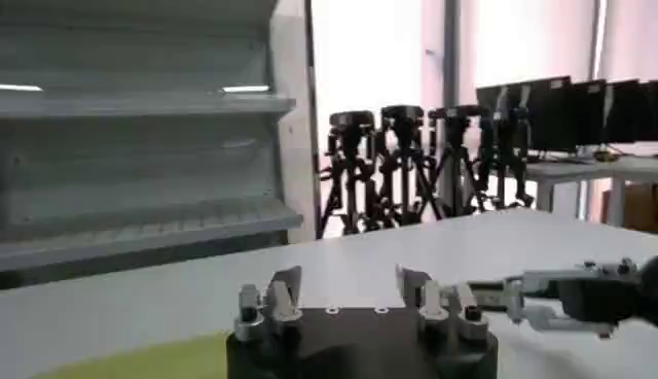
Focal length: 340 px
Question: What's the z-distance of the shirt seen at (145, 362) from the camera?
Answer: 0.28 m.

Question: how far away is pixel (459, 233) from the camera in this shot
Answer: 0.63 m.

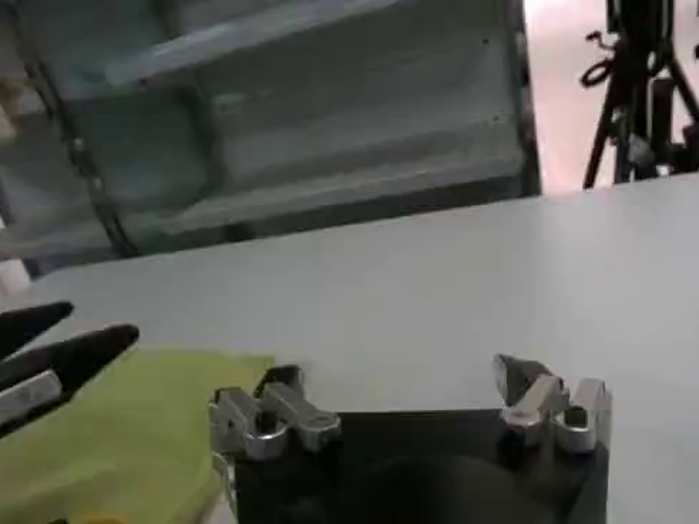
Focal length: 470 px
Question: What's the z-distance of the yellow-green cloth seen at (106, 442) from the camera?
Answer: 0.33 m.

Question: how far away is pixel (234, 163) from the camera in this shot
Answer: 1.52 m.

